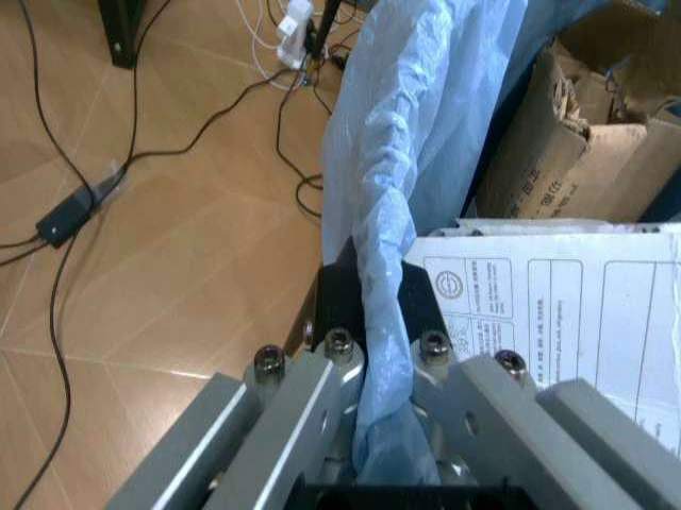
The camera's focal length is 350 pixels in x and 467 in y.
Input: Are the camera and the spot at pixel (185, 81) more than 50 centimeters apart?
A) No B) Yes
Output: B) Yes
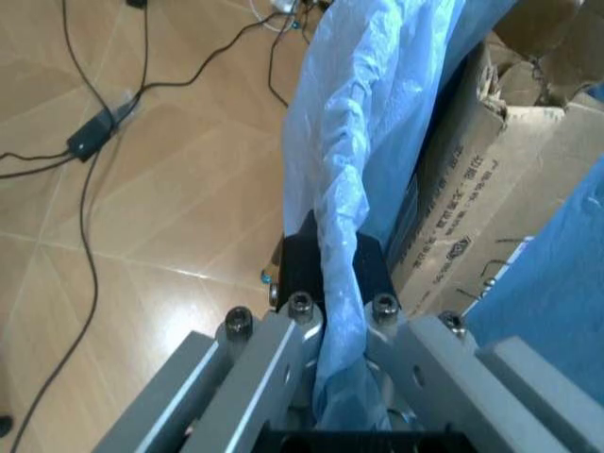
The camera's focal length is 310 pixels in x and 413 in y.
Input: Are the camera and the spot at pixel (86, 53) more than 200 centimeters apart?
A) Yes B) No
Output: B) No
